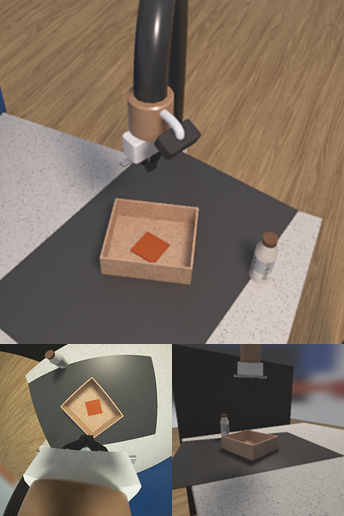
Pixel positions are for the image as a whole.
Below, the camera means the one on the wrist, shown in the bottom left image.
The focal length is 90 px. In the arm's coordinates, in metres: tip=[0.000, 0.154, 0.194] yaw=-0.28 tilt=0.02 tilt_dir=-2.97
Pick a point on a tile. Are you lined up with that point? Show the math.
Tile: pixel (93, 407)
Where the gripper would land: (93, 408)
Offset right in the picture ≈ 0.002 m
Offset up in the picture ≈ 0.005 m
Picture right, in the arm's axes = (cos(yaw), sin(yaw)) = (cos(-0.28), sin(-0.28)) = (0.961, -0.276)
Picture up, in the arm's axes = (-sin(yaw), cos(yaw)) = (0.276, 0.961)
Move = offset right × picture right + offset up × picture up = 0.002 × (0.961, -0.276) + 0.005 × (0.276, 0.961) = (0.003, 0.004) m
Goal = tip + move = (0.000, 0.154) + (0.003, 0.004) = (0.003, 0.158) m
Distance to move = √(0.003² + 0.004²) = 0.005 m
Lined up (within 0.02 m)? 0.005 < 0.02, so yes
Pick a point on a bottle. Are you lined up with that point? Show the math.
Bottle: pixel (56, 359)
Where the gripper would land: (93, 408)
Offset right in the picture ≈ -0.122 m
Offset up in the picture ≈ 0.188 m
Picture right, in the arm's axes = (cos(yaw), sin(yaw)) = (cos(-0.28), sin(-0.28)) = (0.961, -0.276)
Picture up, in the arm's axes = (-sin(yaw), cos(yaw)) = (0.276, 0.961)
Move = offset right × picture right + offset up × picture up = -0.122 × (0.961, -0.276) + 0.188 × (0.276, 0.961) = (-0.065, 0.214) m
Goal = tip + move = (0.000, 0.154) + (-0.065, 0.214) = (-0.065, 0.368) m
Distance to move = √((-0.065)² + 0.214²) = 0.224 m
Lined up (within 0.02 m)? 0.224 ≥ 0.02, so no
